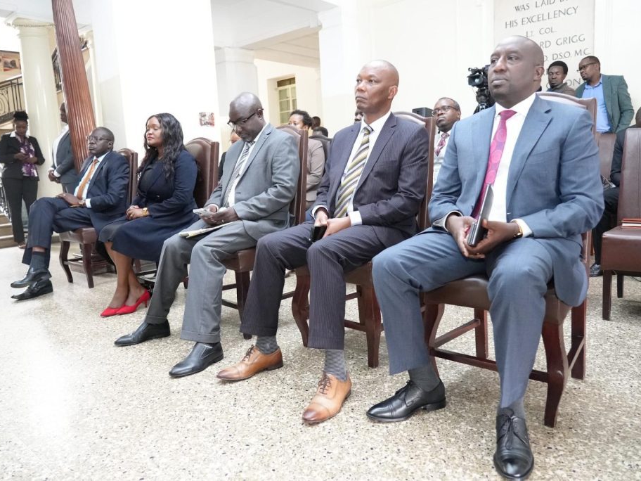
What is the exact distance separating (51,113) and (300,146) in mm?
5540

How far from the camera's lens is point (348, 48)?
6.95m

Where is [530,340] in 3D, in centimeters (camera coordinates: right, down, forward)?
(55, 26, 131)

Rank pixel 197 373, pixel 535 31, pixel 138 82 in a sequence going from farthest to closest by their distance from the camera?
pixel 535 31
pixel 138 82
pixel 197 373

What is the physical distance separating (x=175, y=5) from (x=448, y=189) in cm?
390

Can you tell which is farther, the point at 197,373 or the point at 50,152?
the point at 50,152

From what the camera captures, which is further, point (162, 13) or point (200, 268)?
point (162, 13)

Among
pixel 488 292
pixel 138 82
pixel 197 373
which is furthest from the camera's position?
pixel 138 82

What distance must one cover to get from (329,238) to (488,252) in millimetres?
548

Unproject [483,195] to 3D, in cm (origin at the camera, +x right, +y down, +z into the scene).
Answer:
(54, -15, 166)

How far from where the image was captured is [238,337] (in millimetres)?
2480

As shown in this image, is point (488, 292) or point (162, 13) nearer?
point (488, 292)

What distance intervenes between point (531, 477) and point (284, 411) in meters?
0.78

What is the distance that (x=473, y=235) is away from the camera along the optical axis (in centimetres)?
146

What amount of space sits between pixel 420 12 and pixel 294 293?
18.5 ft

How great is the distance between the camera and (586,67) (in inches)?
189

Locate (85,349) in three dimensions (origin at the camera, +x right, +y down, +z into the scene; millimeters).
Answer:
(-1138, 529, 2401)

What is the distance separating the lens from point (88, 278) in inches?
144

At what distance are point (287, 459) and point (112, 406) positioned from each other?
2.52ft

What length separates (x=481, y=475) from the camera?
4.23 feet

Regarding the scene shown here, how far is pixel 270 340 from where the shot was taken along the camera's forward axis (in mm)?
2004

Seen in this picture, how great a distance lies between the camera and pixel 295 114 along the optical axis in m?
4.33

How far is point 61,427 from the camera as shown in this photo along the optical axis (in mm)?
1674
